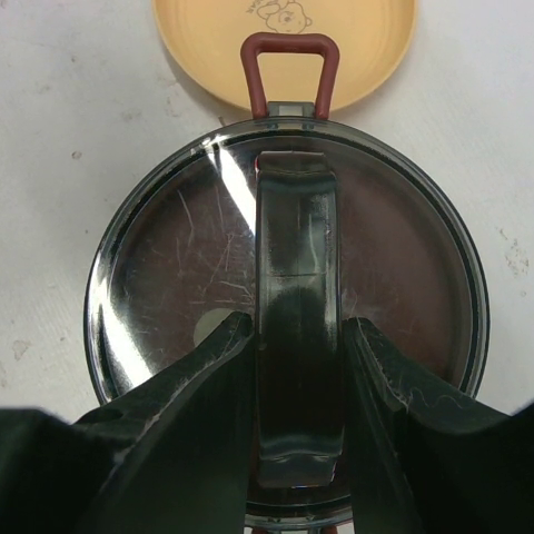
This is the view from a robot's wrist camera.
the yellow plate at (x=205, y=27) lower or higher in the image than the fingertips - Higher.
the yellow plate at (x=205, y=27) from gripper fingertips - 313 mm.
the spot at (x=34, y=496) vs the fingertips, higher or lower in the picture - Lower.
